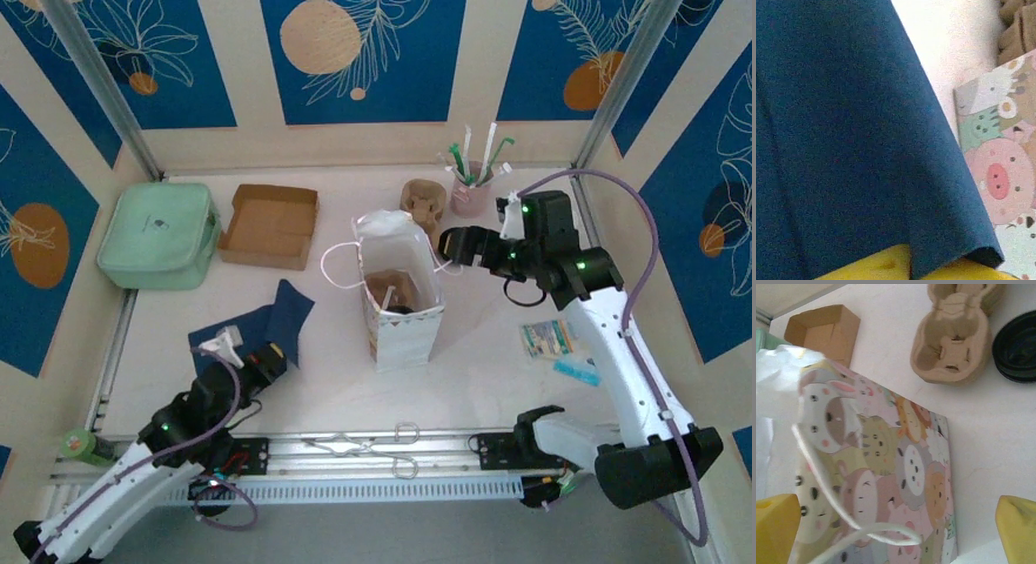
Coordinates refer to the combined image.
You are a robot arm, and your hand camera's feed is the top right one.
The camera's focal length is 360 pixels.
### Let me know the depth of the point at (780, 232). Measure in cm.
It's roughly 16.5 cm from the lens.

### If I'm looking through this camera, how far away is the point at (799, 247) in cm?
Looks like 16.8 cm.

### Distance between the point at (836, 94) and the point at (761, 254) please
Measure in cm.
Around 8.1 cm, point to point.

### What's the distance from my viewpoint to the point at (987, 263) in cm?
The point at (987, 263) sits about 7.8 cm away.

